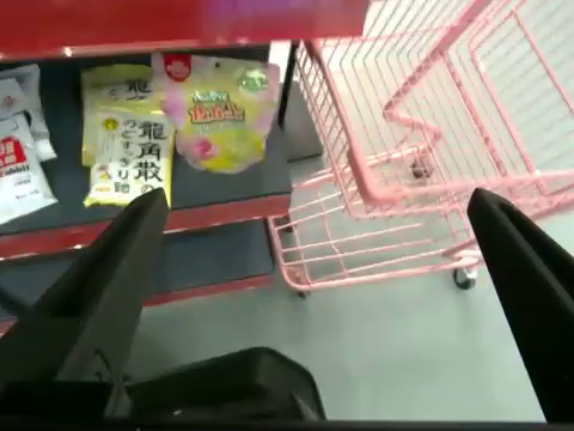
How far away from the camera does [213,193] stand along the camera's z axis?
659mm

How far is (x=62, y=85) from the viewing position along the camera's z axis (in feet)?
2.23

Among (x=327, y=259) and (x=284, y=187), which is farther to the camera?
(x=327, y=259)

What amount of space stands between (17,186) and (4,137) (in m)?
0.08

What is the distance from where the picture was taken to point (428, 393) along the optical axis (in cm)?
108.5

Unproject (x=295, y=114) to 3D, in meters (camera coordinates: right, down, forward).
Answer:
(0.029, -0.329, 1.287)

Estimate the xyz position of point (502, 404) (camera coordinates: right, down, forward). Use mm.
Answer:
(611, 534, 1108)

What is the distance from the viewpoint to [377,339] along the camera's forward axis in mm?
1105

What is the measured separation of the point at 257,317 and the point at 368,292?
0.33 metres

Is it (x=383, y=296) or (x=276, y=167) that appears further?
(x=383, y=296)

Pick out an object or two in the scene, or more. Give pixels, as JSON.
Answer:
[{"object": "pink cart", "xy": [441, 120]}]

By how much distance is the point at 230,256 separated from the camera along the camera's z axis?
1.02 meters

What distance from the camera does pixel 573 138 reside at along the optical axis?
5.094 feet

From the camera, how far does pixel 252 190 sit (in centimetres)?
67.1

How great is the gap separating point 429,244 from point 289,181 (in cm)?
72.4

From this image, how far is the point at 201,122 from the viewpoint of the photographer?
0.57 metres

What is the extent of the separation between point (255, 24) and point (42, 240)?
20.20 inches
